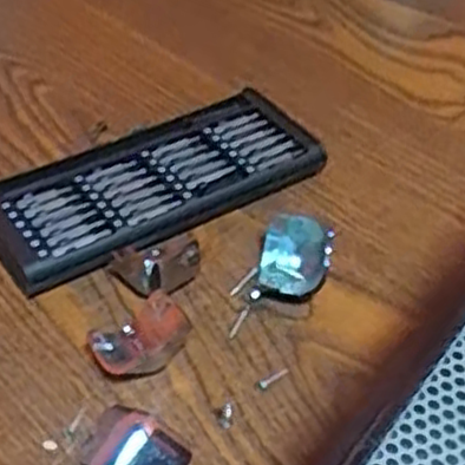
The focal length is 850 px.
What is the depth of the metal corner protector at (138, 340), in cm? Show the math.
Edge pixels: (99, 368), (186, 314)
Actual size ≈ 3.8 cm
Size in pixels = sqrt((186 - 99)^2 + (368 - 314)^2) = 102 px
Distance = focal length * actual size / size in pixels = 850 * 3.8 / 102 = 31.7 cm
